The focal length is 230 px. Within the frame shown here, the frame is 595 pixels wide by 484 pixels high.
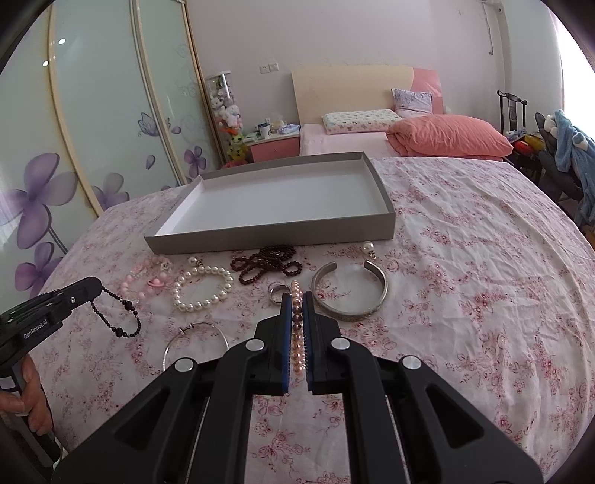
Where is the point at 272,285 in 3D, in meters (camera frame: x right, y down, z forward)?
(-0.024, 0.042, 0.223)

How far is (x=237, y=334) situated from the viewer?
0.18 meters

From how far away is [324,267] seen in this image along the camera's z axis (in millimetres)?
217

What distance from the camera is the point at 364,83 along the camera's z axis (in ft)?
5.62

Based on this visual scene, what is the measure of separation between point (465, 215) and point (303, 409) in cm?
29.8

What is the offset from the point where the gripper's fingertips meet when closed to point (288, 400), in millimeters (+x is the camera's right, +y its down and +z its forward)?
(-7, 75, 5)

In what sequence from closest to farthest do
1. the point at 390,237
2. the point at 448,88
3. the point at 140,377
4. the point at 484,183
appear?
1. the point at 140,377
2. the point at 390,237
3. the point at 484,183
4. the point at 448,88

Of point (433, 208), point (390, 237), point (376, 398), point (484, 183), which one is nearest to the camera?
point (376, 398)

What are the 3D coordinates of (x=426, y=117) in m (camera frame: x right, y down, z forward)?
(0.773, -0.745, 1.066)

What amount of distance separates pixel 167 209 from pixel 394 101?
7.185ft

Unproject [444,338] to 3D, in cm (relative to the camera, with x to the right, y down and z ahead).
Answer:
(11.7, 7.7, 14.3)

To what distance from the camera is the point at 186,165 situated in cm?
163.2

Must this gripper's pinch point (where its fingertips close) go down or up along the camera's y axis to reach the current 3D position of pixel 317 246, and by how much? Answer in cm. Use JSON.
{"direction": "up", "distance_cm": 3.1}

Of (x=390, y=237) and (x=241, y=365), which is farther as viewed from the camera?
(x=390, y=237)

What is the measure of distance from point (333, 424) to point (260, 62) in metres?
2.44

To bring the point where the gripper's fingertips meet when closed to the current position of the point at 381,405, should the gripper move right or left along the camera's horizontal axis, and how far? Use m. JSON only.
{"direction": "right", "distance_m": 0.020}

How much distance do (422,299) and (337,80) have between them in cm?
220.4

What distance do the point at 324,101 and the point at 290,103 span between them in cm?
33.1

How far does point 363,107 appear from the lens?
185.6 centimetres

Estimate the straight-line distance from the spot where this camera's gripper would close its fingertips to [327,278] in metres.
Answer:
0.09

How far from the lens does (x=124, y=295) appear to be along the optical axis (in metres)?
0.23

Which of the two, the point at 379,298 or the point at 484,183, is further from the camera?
the point at 484,183

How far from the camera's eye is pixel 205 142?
6.374 ft

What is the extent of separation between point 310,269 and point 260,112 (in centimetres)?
225.6

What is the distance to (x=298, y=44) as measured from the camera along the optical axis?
1.56 meters

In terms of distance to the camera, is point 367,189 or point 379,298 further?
point 367,189

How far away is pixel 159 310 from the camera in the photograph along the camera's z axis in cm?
21.5
